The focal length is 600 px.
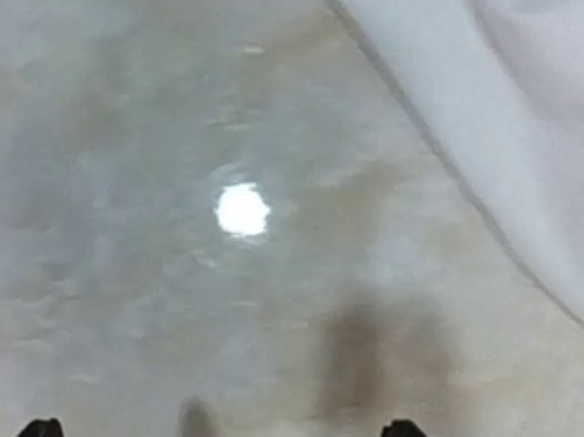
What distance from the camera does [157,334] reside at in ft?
0.591

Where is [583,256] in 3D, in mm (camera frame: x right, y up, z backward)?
(92, -14, -177)

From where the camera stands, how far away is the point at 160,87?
0.189 meters

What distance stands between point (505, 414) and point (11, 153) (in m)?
0.181

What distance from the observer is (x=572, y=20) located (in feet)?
0.610

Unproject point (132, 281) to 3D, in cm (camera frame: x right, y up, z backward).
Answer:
(-4.9, -2.0, -18.2)

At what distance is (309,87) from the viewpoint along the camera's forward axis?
187mm

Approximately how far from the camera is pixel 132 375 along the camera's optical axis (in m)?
0.179

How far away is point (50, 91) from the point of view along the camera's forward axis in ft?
0.622

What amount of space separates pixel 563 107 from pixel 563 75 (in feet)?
0.036

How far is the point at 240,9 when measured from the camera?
0.191 meters

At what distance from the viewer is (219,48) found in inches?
7.47

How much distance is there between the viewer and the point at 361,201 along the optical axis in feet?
0.598

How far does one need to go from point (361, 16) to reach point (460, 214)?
0.233ft

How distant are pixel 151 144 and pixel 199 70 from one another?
29 millimetres

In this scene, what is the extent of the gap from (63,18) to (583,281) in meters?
0.195

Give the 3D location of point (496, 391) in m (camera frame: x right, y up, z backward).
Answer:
(0.063, -0.054, -0.176)
